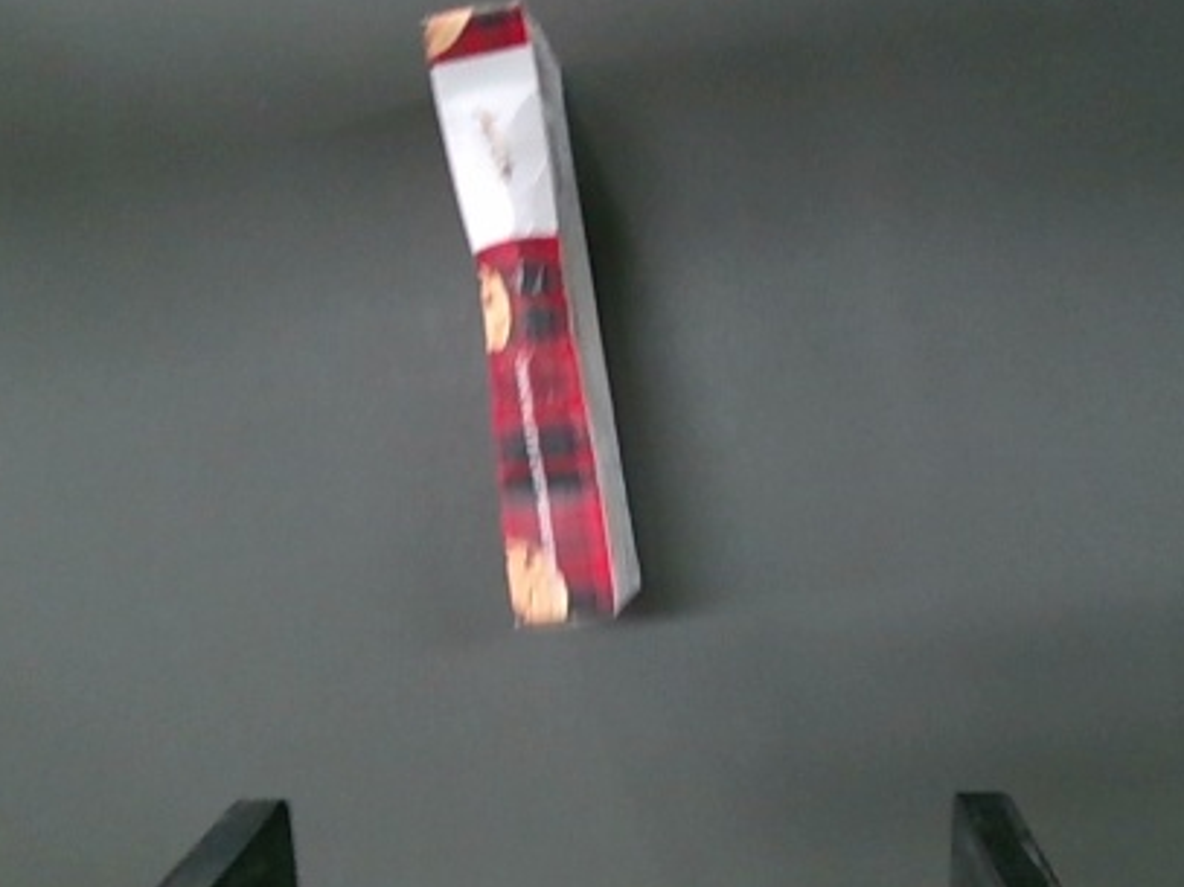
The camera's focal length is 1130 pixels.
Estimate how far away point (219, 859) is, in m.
0.13
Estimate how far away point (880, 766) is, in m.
0.49
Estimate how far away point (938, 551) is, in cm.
49.1
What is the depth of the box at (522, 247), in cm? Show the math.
Physical size ≈ 23.9 cm
Edges: (485, 6), (580, 619)
Size in pixels = √((580 - 485)² + (619 - 6)²) = 620 px
Depth = focal length · physical size / size in pixels = 1130 · 23.9 / 620 = 43.6 cm
